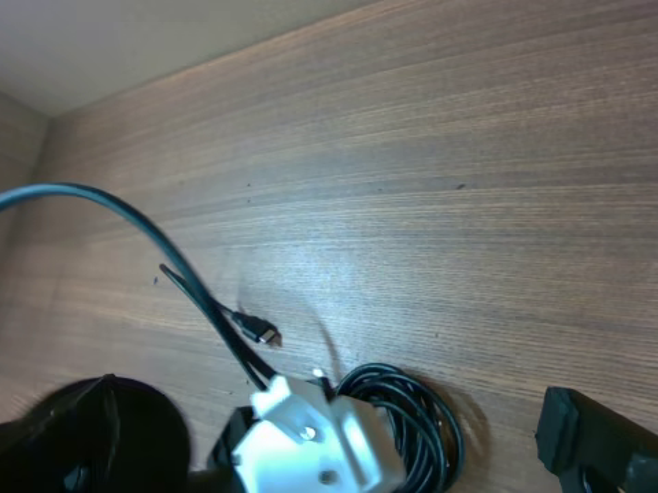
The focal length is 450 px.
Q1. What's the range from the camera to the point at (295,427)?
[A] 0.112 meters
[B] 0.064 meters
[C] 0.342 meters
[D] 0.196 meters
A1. D

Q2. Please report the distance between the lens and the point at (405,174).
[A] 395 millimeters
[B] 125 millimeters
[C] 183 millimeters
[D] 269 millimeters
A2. A

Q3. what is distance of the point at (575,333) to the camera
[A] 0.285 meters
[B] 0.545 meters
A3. A

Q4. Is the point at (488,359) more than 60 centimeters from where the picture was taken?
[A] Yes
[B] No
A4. B

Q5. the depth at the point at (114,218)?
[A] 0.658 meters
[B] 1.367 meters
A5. A

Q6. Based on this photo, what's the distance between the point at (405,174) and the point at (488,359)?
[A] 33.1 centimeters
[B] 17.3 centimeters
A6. B

